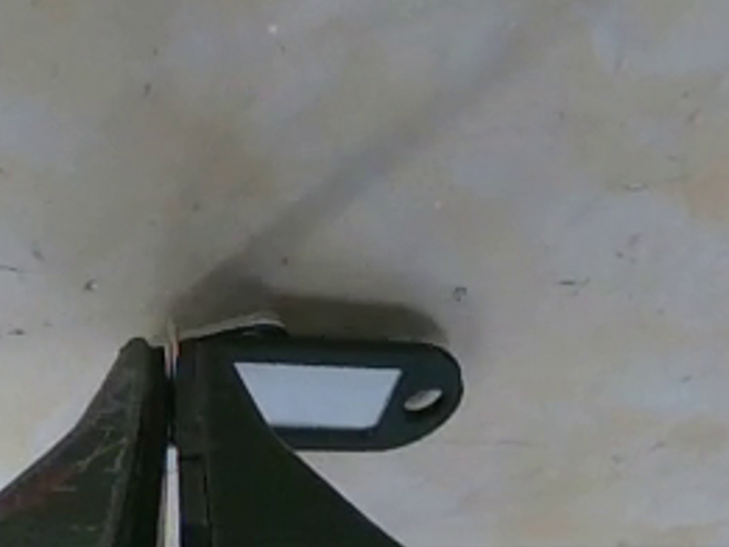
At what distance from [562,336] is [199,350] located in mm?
64

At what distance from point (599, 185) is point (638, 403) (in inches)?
1.82

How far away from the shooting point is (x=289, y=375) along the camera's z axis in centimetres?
15.8

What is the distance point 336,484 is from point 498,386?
0.031 m

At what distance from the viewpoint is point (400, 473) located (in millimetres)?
185

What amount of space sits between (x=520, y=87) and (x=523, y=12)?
0.011 m

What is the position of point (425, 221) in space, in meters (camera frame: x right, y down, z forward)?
(0.008, -0.007, 0.156)

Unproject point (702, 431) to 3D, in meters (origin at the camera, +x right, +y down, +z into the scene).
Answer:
(0.056, 0.026, 0.197)

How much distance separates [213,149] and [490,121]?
0.037 meters

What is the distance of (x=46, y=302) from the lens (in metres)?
0.148

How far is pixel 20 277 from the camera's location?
0.144m

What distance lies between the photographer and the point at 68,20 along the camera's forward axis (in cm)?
12.5

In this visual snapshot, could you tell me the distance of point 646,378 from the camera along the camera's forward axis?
186 mm

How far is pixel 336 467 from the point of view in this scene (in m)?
0.181

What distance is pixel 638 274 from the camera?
17.2 centimetres

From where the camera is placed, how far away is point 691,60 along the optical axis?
0.151 m

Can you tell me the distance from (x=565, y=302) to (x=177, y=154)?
66mm

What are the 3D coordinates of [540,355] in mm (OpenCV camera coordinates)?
(27, 13, 177)
